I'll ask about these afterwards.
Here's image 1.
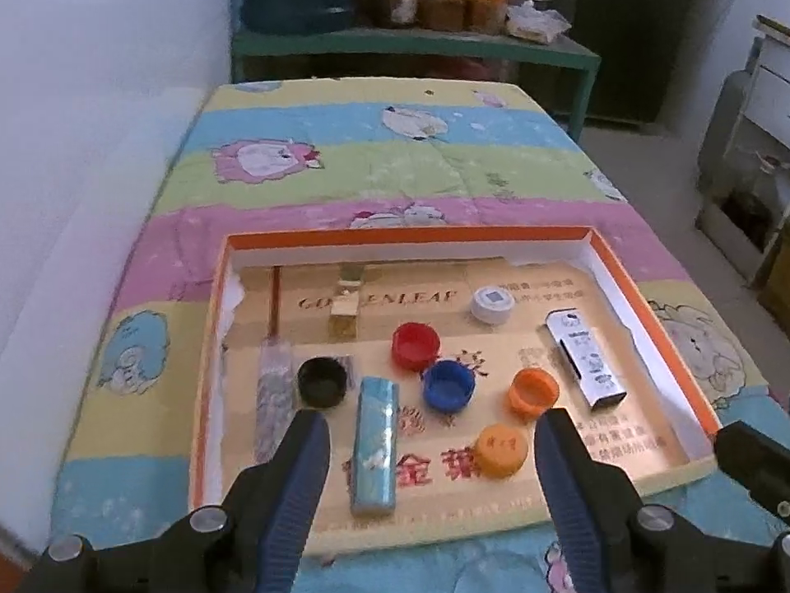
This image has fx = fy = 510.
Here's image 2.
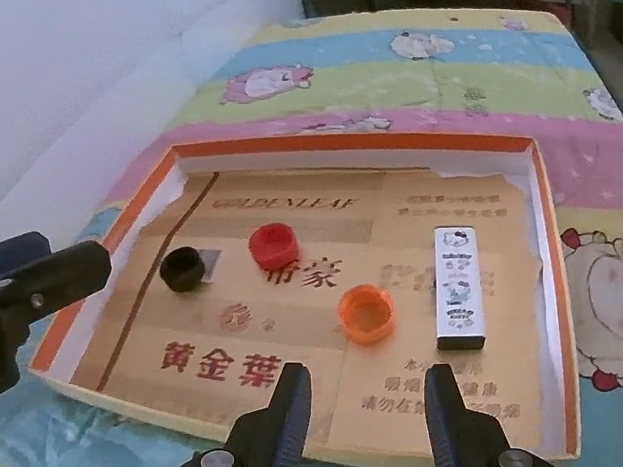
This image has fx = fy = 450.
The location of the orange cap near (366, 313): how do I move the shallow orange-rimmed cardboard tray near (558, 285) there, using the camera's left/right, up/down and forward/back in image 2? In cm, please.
Left by 10.0 cm, down by 1.6 cm, forward by 2.5 cm
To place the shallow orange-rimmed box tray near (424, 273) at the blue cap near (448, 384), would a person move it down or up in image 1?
Down
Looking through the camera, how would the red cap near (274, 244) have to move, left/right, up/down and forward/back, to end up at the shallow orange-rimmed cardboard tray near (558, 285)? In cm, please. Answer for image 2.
Right by 15.9 cm, down by 2.3 cm, back by 6.2 cm
